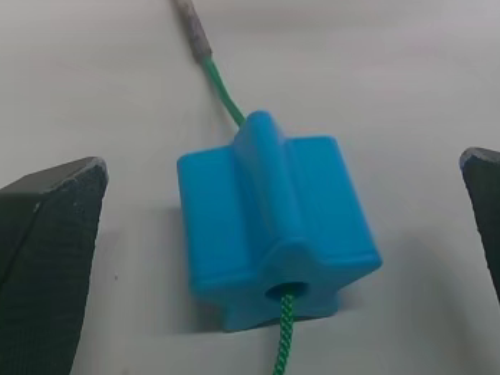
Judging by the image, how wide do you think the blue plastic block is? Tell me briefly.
Around 0.031 m across.
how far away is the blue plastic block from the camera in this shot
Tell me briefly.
0.091 m.
